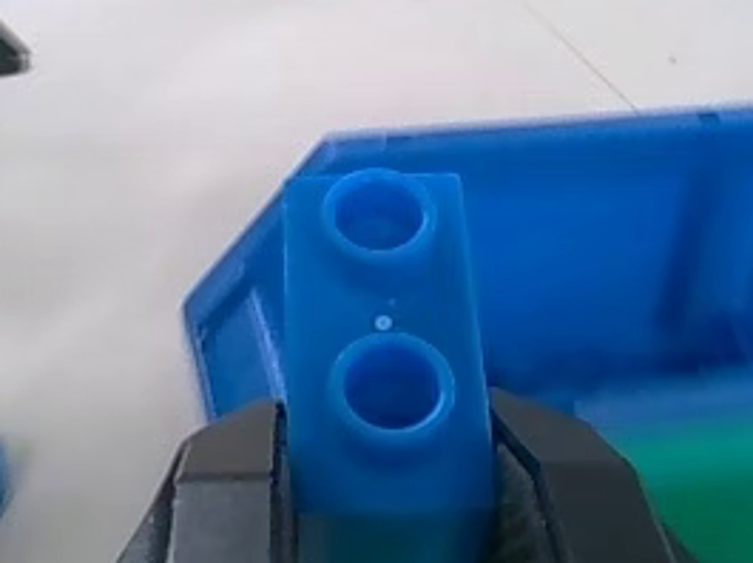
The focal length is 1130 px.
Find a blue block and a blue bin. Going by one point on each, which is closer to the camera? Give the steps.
Blue block: pixel (387, 427), depth ~ 9.2 cm
Blue bin: pixel (680, 265), depth ~ 31.8 cm
Compare the depths: 9.2 < 31.8
Closer to the camera: blue block
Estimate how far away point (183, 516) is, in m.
0.075
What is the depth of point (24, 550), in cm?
27.9
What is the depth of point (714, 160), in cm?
30.4
